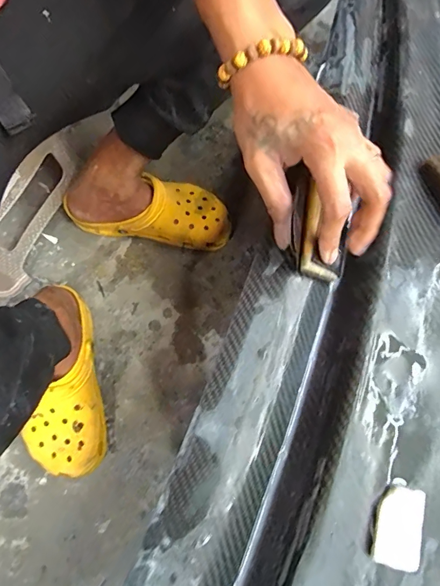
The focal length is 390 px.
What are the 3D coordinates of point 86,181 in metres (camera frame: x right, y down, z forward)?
(-0.190, -0.158, 0.558)

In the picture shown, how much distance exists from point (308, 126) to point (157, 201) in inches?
14.32

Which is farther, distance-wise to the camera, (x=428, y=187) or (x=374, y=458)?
(x=428, y=187)

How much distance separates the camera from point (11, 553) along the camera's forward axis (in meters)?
0.52

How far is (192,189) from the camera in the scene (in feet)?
2.11

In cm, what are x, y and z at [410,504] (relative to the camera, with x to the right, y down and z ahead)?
(12.3, 13.7, 25.4)

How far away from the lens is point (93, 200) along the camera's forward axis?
56.8 cm

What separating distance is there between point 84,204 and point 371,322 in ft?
1.49

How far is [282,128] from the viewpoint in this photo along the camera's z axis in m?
0.27

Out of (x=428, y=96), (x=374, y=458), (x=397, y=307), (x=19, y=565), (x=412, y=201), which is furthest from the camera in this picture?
(x=19, y=565)

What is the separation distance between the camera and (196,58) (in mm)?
419

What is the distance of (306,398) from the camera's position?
30.7cm

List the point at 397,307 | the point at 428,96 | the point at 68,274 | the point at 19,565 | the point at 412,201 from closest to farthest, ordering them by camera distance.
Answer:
the point at 397,307 → the point at 412,201 → the point at 428,96 → the point at 19,565 → the point at 68,274

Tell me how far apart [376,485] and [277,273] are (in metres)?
0.17

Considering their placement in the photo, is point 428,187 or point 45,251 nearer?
point 428,187

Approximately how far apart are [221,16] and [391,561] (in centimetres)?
37.5

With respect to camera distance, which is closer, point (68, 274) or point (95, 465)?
point (95, 465)

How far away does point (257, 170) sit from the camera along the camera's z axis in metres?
0.29

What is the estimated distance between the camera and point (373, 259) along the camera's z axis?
12.29 inches

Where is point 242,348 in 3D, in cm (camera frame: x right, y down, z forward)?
(1.7, 4.3, 30.3)

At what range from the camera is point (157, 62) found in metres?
0.42

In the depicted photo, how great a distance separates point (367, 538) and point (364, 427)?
2.76 inches

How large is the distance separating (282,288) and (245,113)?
13.4cm
